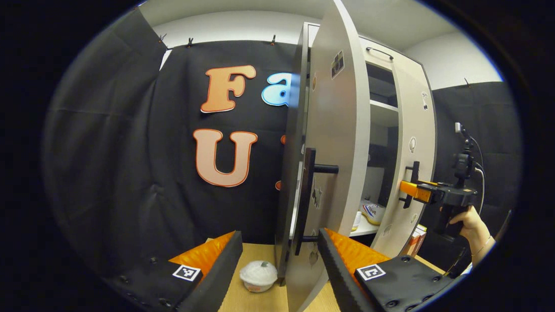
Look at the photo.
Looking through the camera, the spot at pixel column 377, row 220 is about 0.460 m away.
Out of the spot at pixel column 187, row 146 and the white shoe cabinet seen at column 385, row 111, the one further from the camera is the spot at pixel column 187, row 146.
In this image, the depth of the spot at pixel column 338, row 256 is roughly 0.090 m.
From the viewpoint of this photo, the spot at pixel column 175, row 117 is 0.714 m away.
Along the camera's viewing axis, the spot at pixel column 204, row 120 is 0.736 m out.
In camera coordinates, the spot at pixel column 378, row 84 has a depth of 0.529 m.
